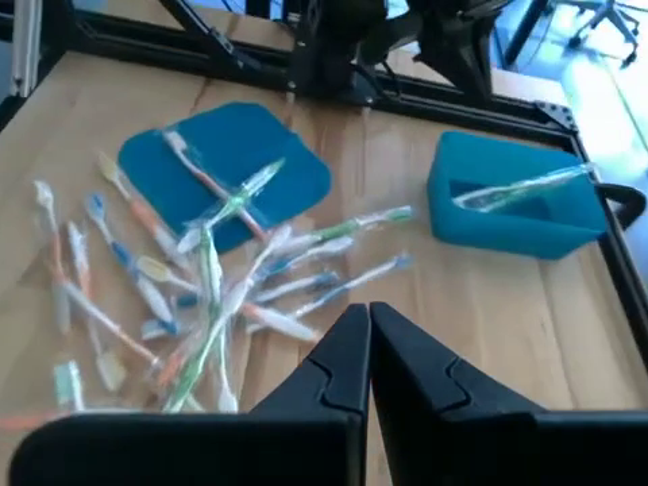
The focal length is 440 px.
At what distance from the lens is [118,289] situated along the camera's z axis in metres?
0.400

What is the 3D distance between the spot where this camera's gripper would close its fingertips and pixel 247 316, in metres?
0.303

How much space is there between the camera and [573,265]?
51.9 centimetres

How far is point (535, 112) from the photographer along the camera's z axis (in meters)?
0.671

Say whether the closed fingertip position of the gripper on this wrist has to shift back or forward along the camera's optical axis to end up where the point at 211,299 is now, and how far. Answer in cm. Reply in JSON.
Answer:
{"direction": "forward", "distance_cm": 27.2}

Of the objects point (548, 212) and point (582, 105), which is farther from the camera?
point (582, 105)

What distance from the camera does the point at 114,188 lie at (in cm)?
46.8

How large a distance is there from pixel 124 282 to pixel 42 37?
0.390 metres

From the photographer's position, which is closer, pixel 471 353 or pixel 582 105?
pixel 471 353

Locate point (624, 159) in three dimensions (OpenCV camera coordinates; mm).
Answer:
(1533, -424, 2180)

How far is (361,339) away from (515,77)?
2.600 ft

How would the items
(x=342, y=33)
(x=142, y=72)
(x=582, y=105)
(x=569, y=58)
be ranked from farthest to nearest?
(x=569, y=58) → (x=582, y=105) → (x=142, y=72) → (x=342, y=33)

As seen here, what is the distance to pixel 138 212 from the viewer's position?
44.9 centimetres

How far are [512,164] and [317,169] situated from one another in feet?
0.810

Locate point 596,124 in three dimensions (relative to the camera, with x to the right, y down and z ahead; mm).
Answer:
(1483, -644, 2333)

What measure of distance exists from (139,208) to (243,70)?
0.262 meters

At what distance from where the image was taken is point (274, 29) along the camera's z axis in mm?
704

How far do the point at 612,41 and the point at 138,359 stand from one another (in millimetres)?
3714

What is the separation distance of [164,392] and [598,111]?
2808mm

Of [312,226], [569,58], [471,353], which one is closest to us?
[471,353]

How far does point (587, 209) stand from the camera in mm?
500

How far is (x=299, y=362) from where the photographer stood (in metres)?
0.393

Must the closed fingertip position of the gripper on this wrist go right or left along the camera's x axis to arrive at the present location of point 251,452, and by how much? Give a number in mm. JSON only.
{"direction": "left", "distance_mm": 19}

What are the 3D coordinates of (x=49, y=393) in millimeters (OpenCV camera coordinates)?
(-215, 118, 343)

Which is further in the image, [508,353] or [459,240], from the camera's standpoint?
[459,240]

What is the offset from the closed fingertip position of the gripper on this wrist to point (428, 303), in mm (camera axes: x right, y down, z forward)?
(96, 44, 345)

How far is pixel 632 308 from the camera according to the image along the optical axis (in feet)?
1.592
